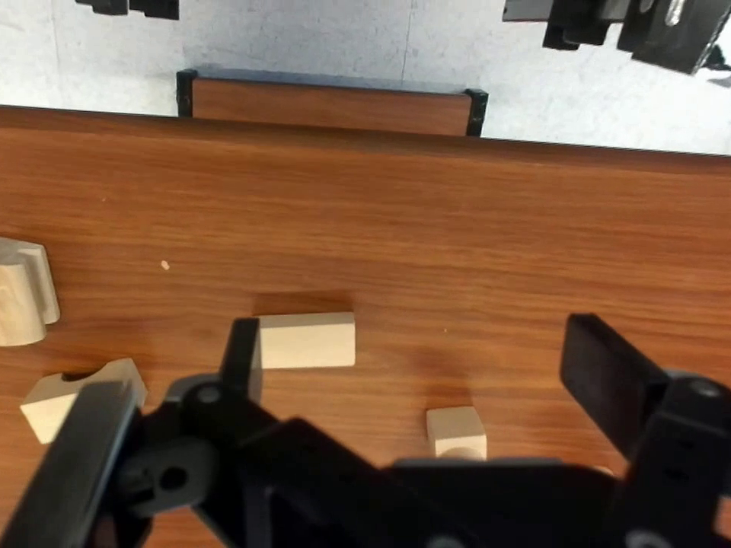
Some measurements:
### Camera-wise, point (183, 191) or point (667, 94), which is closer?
point (183, 191)

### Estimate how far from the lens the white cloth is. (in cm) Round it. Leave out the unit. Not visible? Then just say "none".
none

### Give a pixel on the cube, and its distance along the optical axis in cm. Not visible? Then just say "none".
(457, 429), 35 centimetres

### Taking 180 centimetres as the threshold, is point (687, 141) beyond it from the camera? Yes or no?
no

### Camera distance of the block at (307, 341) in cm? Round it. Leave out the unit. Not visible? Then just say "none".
33

